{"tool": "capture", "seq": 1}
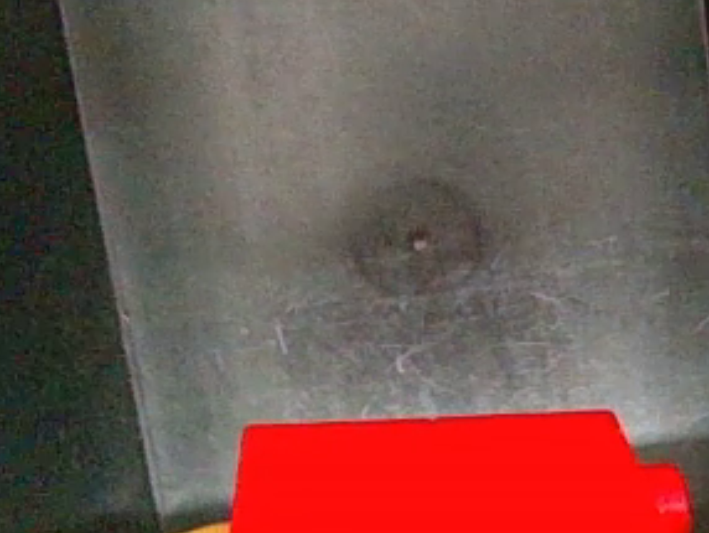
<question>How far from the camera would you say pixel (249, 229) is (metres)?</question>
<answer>0.155 m</answer>
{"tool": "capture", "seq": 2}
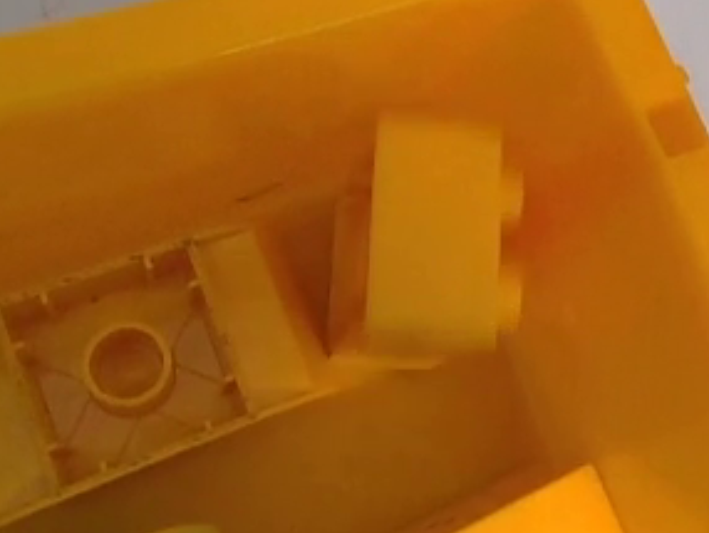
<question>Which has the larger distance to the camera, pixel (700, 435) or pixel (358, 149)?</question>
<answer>pixel (358, 149)</answer>
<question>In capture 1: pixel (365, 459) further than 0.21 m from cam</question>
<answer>no</answer>
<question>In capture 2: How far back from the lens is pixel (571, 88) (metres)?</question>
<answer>0.131 m</answer>
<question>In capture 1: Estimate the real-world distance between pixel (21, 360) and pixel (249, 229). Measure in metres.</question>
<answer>0.041 m</answer>
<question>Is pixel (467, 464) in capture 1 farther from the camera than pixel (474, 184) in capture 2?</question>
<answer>no</answer>
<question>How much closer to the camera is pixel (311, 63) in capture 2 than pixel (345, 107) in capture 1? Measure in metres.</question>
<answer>0.027 m</answer>
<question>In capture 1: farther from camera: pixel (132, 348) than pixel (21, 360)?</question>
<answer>yes</answer>
